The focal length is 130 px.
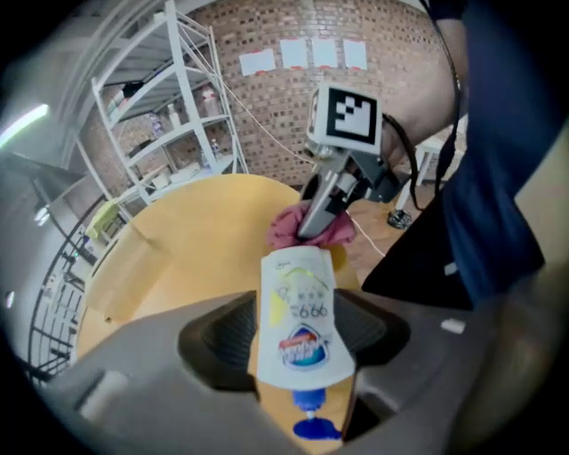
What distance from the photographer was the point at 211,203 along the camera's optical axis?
1.201 feet

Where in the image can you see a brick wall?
[293,90]

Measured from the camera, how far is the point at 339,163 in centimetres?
12.5

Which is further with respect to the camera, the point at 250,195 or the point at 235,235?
the point at 250,195

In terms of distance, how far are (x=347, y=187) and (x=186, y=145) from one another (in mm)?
1804

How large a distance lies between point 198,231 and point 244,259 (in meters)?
0.164

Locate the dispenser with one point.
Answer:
(302,324)

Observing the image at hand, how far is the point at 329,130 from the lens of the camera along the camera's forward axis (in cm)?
10.1

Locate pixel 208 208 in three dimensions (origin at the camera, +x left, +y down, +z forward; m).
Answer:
(0.236, -0.048, 0.349)

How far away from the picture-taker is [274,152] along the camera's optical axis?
1288 mm

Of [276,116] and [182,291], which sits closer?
[182,291]

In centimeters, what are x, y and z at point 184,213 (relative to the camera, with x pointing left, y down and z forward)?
(32.9, -3.6, 35.1)

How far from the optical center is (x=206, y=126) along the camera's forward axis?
3.334 feet

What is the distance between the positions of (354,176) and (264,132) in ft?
4.431

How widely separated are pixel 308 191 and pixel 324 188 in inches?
2.37

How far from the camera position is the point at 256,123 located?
107.1 centimetres

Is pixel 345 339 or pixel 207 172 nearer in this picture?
pixel 345 339

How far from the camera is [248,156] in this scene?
130.6 cm

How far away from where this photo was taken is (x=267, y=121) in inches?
41.68
